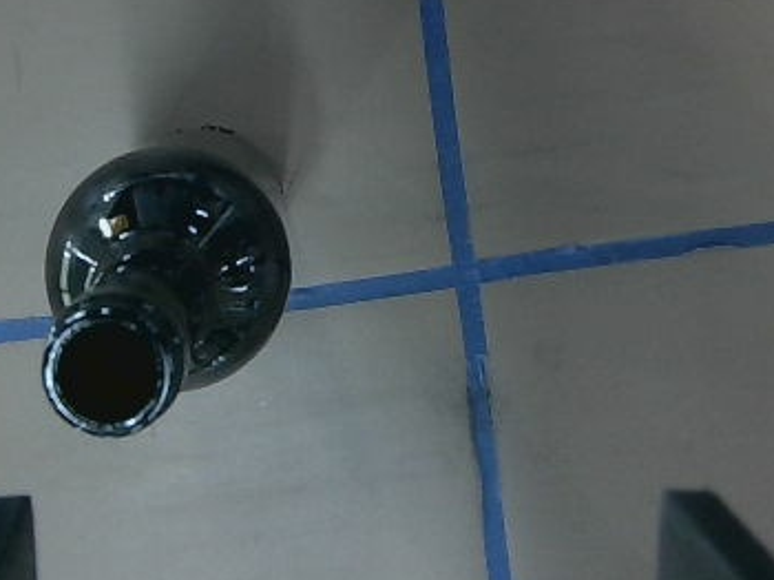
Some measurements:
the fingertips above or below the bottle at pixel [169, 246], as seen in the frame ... Below
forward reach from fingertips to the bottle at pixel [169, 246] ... 11 cm
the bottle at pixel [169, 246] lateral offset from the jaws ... Left: 4 cm
